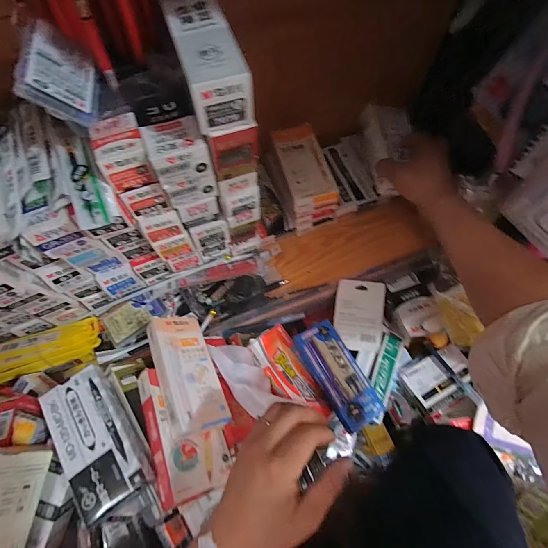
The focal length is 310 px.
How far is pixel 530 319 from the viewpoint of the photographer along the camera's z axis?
256 mm

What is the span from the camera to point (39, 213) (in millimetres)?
303

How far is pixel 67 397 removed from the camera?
346mm

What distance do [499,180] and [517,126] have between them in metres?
0.14

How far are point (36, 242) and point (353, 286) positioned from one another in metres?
0.42

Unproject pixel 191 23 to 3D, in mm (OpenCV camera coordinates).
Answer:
(-72, -219, 272)

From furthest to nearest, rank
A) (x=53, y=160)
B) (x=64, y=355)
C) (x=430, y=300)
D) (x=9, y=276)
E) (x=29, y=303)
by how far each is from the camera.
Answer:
(x=430, y=300) → (x=64, y=355) → (x=29, y=303) → (x=9, y=276) → (x=53, y=160)

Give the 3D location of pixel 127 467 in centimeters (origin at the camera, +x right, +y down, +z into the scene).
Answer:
(-15.0, 19.9, 31.4)

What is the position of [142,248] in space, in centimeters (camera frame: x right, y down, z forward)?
(-17.5, -3.4, 41.1)

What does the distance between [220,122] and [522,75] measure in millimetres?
365

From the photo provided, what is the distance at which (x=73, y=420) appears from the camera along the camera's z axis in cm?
33.6

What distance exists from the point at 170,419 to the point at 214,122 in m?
0.32

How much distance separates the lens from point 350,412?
0.44 metres

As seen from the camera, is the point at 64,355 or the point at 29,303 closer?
the point at 29,303

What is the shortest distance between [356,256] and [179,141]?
0.37 metres

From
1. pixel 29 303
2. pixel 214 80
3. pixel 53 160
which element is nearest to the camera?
pixel 214 80

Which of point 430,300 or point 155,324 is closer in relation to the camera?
point 155,324

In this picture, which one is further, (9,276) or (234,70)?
(9,276)

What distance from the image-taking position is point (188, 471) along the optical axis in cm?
33.0

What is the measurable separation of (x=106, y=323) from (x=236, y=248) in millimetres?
222

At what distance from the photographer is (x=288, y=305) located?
19.66 inches

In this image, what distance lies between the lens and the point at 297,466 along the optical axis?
0.25m

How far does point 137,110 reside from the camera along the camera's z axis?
0.31 metres
